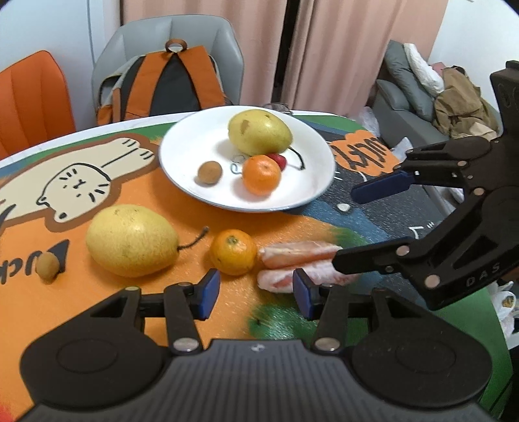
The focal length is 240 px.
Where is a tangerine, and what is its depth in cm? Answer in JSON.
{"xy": [261, 174], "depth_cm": 24.5}
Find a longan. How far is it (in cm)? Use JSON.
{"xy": [210, 172], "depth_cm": 25.8}
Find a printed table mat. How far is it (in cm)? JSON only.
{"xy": [107, 192], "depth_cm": 25.6}
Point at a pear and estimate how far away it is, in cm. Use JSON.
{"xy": [259, 132], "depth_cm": 26.9}
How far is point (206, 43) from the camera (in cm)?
57.7
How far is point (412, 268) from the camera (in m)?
0.102
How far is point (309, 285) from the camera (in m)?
0.122
